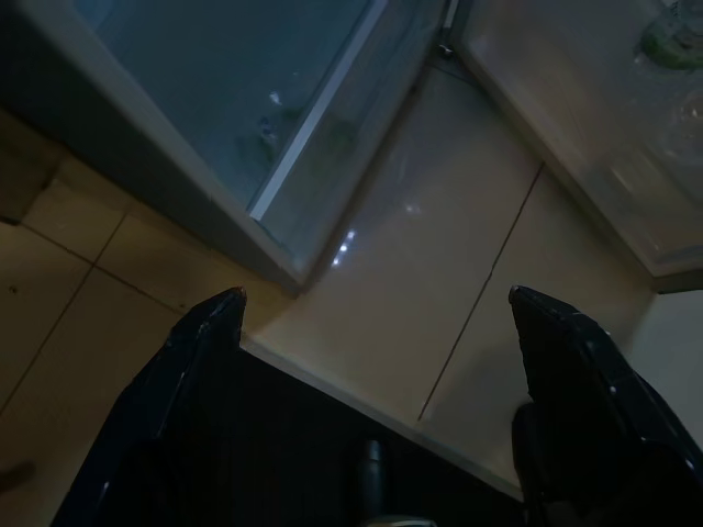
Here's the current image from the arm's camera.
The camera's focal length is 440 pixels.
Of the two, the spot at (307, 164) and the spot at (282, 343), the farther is the spot at (282, 343).
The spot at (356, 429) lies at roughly 72 cm from the camera.
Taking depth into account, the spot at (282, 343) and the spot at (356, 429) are 19 cm apart.
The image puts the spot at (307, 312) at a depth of 75 cm.
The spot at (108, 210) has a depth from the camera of 80 cm.
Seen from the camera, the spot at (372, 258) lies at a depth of 76 cm.
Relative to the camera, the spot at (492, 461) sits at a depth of 70 cm.
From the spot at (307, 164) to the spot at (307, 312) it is 32 cm.
